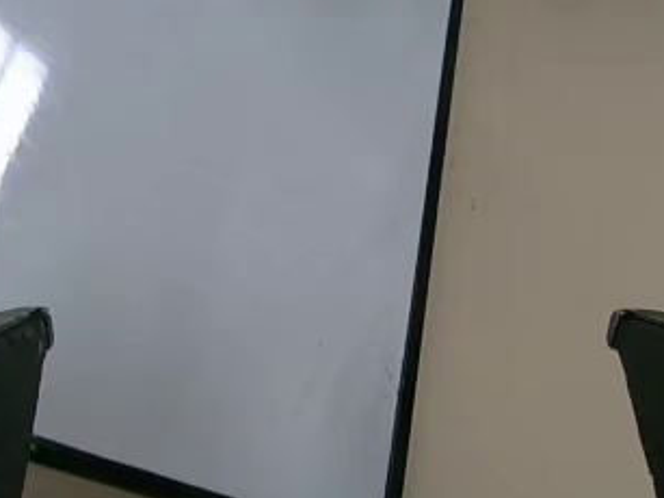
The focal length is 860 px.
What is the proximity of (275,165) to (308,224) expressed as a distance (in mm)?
17

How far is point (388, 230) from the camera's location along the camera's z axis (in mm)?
221

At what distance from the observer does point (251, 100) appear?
0.709 ft

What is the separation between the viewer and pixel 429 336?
0.224 meters

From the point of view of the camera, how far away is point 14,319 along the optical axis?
93mm

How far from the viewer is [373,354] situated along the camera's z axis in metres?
0.202

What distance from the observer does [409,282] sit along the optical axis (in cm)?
21.7

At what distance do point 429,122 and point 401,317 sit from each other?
0.064 m

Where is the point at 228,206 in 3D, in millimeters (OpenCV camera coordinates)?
(-25, -10, 199)

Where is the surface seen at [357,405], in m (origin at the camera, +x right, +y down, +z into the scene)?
(0.006, 0.036, 0.194)

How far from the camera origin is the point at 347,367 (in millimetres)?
197

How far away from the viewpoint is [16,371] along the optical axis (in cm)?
8.9

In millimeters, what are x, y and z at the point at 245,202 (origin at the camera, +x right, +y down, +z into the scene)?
(-21, -11, 202)

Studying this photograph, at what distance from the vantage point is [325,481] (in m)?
0.182

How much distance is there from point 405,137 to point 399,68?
2.4 centimetres

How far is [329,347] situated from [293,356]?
0.034ft
